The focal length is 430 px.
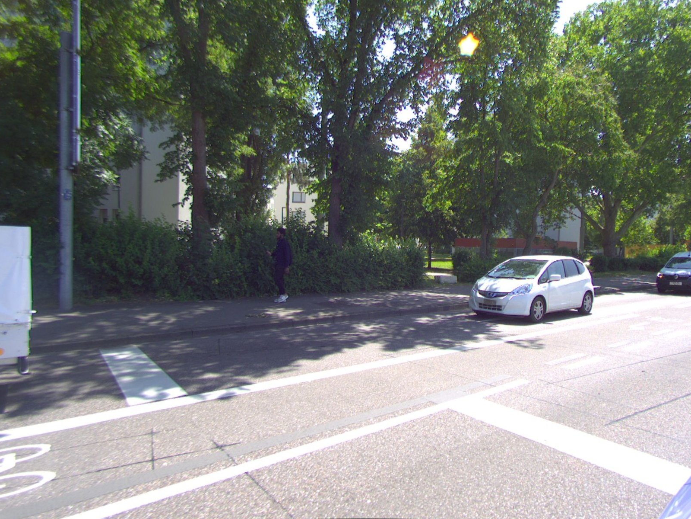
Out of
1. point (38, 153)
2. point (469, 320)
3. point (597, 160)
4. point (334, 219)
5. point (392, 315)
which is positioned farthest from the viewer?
point (597, 160)

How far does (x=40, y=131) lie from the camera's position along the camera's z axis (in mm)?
9488

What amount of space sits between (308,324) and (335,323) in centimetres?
58

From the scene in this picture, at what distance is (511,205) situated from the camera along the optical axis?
19.3 metres

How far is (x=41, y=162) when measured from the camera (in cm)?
1165

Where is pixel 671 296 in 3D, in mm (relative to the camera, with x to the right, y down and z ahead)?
(12391, 1339, 15691)

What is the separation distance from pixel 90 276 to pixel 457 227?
2822 centimetres

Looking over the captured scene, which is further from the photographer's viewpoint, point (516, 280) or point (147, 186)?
point (147, 186)

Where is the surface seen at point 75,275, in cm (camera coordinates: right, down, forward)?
(-589, 33, 972)

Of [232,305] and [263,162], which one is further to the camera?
[263,162]

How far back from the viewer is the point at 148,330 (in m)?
7.54

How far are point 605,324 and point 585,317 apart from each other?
39.8 inches

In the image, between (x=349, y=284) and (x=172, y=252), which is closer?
(x=172, y=252)

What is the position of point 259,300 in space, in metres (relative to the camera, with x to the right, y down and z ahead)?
(-2.20, 1.01, 11.13)

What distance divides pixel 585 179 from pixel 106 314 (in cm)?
2349

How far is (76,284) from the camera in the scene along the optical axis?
382 inches

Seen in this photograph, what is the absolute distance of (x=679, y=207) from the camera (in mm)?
42431

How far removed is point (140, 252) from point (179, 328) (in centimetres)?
345

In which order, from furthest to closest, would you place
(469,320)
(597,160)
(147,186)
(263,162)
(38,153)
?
(147,186) > (263,162) > (597,160) > (38,153) > (469,320)

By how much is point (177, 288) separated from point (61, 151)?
380 cm

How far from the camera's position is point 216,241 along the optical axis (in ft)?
46.3

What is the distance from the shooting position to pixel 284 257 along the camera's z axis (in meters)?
11.1

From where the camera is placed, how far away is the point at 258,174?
93.8ft
